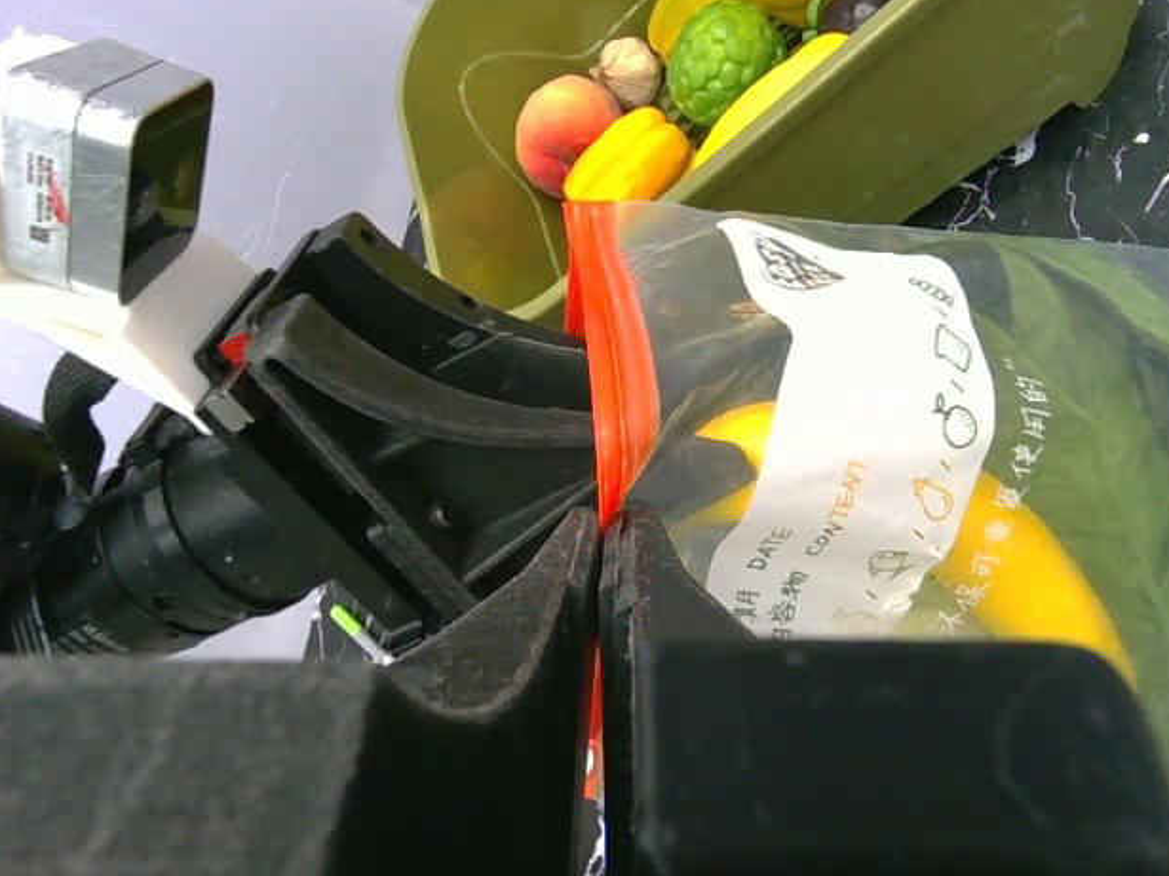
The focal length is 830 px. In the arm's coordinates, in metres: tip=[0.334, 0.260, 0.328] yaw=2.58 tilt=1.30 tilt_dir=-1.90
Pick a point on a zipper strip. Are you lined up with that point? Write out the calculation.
Zipper strip: pixel (611, 363)
Where the gripper would land, going straight down: (1056, 633)
Gap right in the picture ≈ 0.004 m
Gap up in the picture ≈ 0.029 m
Picture right, in the arm's axes = (cos(yaw), sin(yaw)) = (cos(2.58), sin(2.58)) = (-0.846, 0.533)
Picture up, in the arm's axes = (-sin(yaw), cos(yaw)) = (-0.533, -0.846)
Move = gap right · picture right + gap up · picture up = 0.004 · (-0.846, 0.533) + 0.029 · (-0.533, -0.846) = (-0.019, -0.022) m
Goal = tip + move = (0.334, 0.260) + (-0.019, -0.022) = (0.315, 0.238) m
Distance to move = √((-0.019)² + (-0.022)²) = 0.029 m
Lined up (within 0.02 m)? 0.029 ≥ 0.02, so no
